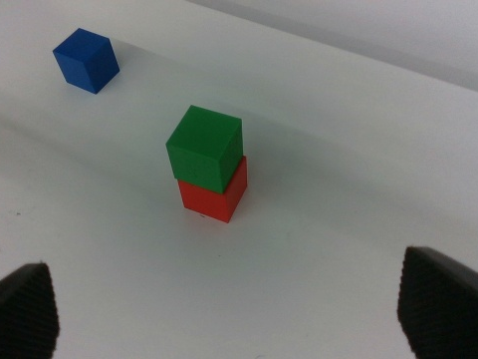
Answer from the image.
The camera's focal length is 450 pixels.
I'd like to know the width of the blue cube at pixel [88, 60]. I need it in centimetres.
7.5 centimeters
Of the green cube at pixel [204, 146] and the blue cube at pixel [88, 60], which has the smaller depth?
the green cube
